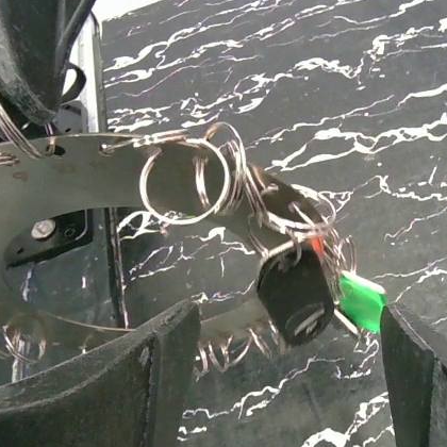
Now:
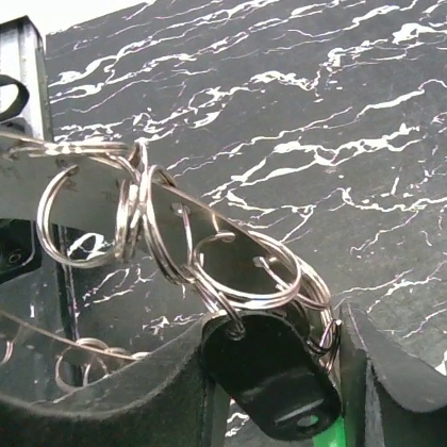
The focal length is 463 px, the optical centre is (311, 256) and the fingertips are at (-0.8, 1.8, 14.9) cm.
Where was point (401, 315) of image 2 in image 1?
[431, 302]
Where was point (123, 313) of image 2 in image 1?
[166, 288]
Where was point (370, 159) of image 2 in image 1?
[409, 147]
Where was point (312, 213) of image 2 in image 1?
[349, 199]
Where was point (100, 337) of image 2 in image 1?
[143, 310]
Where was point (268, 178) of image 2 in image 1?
[308, 164]
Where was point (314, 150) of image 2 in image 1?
[354, 138]
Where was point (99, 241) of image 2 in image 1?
[146, 219]
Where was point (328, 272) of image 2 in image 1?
[361, 258]
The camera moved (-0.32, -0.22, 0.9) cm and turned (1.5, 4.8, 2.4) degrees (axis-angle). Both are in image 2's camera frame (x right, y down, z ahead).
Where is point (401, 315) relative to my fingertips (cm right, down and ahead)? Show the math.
Same point in image 1: (431, 302)
Lens distortion: small
With the camera's turn undone = (431, 302) rotated by (-1.5, -4.8, -2.4) degrees = (393, 309)
Parallax in x = 393 - 401 = -8 px, too small to triangulate
Estimated depth ≈ 27.4 cm
Right of the camera = (x - centre x) * depth / focal length = (401 - 311) * 27.4 / 463 = 5.3 cm
Down from the camera = (y - centre y) * depth / focal length = (315 - 256) * 27.4 / 463 = 3.5 cm
From the fingertips = (right, down, depth) - fingertips = (5.3, 3.5, 27.4) - (-0.8, 1.8, 14.9) = (6.1, 1.7, 12.5) cm
Is that point where the fingertips would close? no
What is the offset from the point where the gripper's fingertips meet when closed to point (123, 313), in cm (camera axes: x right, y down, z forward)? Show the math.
Same point in image 1: (166, 288)
Lens distortion: small
With the camera's turn undone = (166, 288) rotated by (-1.5, -4.8, -2.4) degrees = (124, 308)
Parallax in y = 308 - 313 = -5 px, too small to triangulate
Estimated depth ≈ 30.1 cm
Right of the camera = (x - centre x) * depth / focal length = (123 - 311) * 30.1 / 463 = -12.2 cm
Down from the camera = (y - centre y) * depth / focal length = (313 - 256) * 30.1 / 463 = 3.7 cm
From the fingertips = (right, down, depth) - fingertips = (-12.2, 3.7, 30.1) - (-0.8, 1.8, 14.9) = (-11.4, 1.9, 15.2) cm
Is that point where the fingertips would close? no
